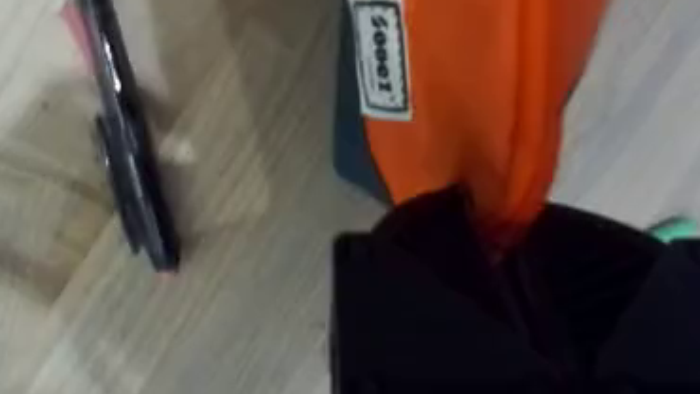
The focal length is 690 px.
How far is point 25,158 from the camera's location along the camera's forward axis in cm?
21.5

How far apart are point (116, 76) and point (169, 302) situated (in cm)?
8.2

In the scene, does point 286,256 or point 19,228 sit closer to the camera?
point 19,228

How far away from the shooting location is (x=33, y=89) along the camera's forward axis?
21.1 cm

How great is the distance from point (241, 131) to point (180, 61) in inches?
1.23

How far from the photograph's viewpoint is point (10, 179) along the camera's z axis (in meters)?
0.21

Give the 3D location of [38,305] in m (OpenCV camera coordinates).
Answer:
(-0.104, 0.036, 0.229)

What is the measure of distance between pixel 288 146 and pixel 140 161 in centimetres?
5.2

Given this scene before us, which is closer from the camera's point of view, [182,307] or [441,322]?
[441,322]

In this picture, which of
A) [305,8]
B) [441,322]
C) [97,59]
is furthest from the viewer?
[305,8]

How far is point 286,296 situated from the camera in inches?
10.16

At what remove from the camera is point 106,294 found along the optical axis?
235 millimetres

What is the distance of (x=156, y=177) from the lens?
22.6 centimetres

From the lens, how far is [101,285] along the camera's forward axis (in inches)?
9.20

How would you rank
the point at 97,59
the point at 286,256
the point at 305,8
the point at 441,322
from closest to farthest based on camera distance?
the point at 441,322, the point at 97,59, the point at 305,8, the point at 286,256

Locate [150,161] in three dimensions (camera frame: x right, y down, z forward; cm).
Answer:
(-6.6, -1.2, 22.5)

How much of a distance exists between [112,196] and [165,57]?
0.162 ft

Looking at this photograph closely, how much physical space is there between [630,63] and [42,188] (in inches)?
9.00

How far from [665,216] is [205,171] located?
0.667ft

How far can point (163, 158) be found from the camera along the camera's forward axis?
230 millimetres

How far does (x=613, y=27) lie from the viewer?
0.905ft

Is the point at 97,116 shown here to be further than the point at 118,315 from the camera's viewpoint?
No

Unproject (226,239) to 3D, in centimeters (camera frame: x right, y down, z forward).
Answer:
(-4.4, 1.5, 24.4)
